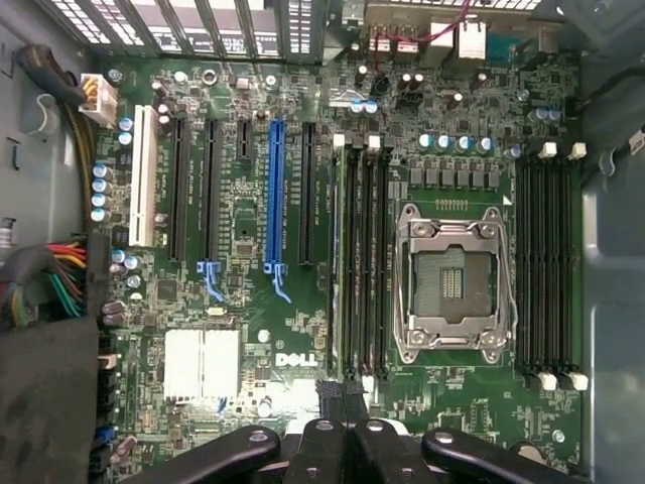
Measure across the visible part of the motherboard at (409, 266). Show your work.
Real size ~ 30.3 cm
Edge pixels: (111, 269), (579, 265)
Size in the image = sqrt((579 - 111)**2 + (269 - 265)**2) = 468 px
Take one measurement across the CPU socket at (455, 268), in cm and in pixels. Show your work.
Real size ~ 8.3 cm
Edge pixels: (455, 220), (455, 348)
Size in the image = 348 - 220 = 128 px
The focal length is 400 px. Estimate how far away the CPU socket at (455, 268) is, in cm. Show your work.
Depth = focal length * real size / size in the image = 400 * 8.3 / 128 = 25.9 cm
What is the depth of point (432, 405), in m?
0.26
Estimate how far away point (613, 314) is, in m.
0.24
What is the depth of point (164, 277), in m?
0.25
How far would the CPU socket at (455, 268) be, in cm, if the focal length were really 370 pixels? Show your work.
Depth = focal length * real size / size in the image = 370 * 8.3 / 128 = 24.0 cm
